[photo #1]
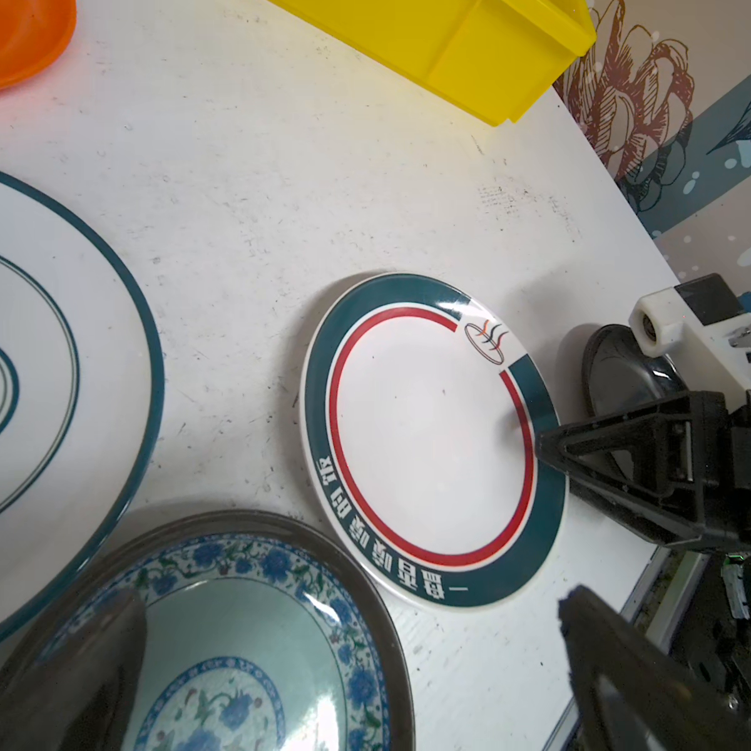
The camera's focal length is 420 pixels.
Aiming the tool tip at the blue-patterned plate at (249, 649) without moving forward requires 0.041 m left and 0.083 m down.
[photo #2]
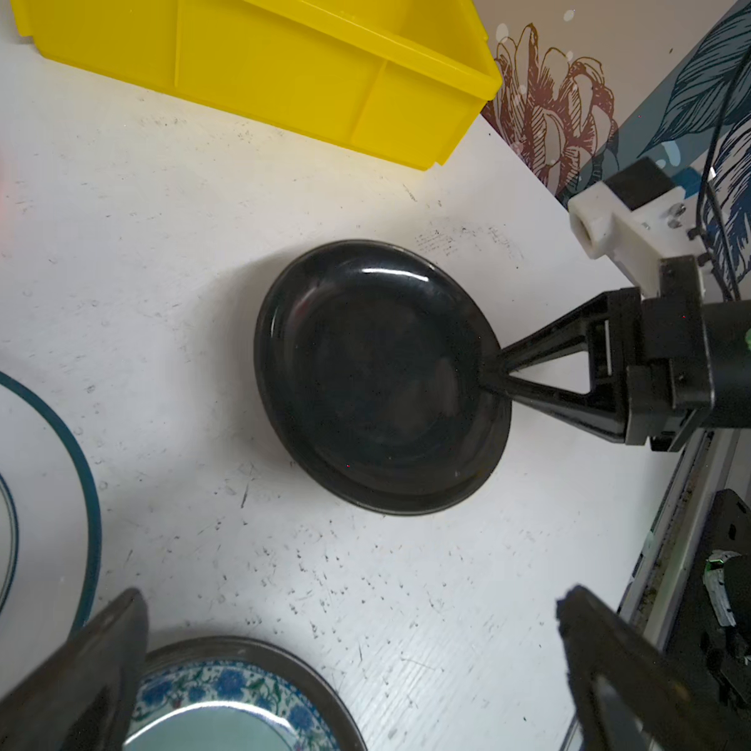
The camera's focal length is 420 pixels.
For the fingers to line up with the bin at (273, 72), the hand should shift 0.060 m left.
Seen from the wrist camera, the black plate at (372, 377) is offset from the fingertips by 0.013 m right.
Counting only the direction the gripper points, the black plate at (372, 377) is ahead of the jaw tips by 0.171 m.
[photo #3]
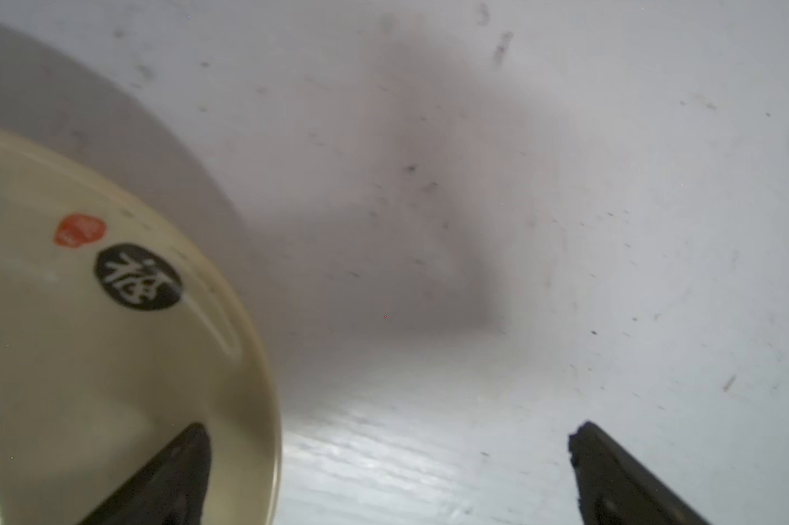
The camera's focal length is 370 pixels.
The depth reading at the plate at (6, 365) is 0.083 m.
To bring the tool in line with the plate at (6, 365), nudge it left.
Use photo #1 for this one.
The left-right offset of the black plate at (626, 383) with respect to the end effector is 0.229 m right.
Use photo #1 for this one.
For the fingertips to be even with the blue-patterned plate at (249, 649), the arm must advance 0.040 m.
